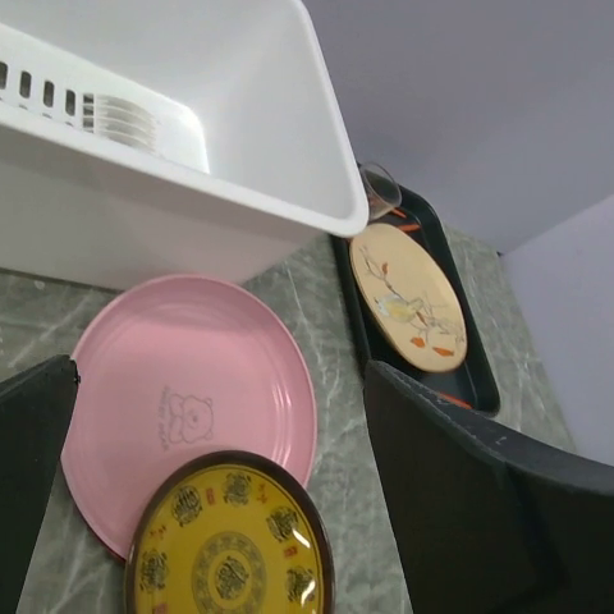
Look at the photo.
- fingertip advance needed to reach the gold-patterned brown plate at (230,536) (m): 0.012
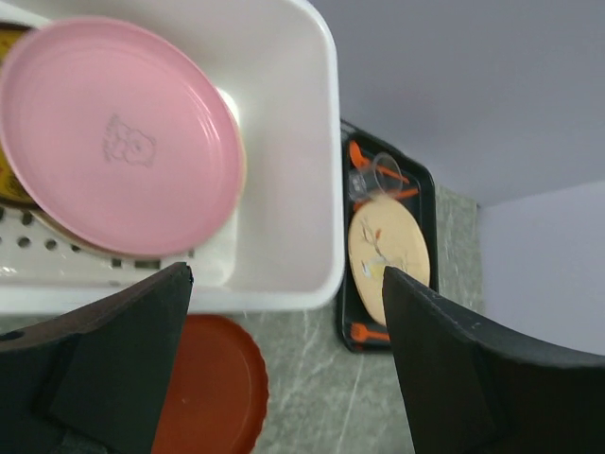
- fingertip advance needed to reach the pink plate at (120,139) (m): 0.179
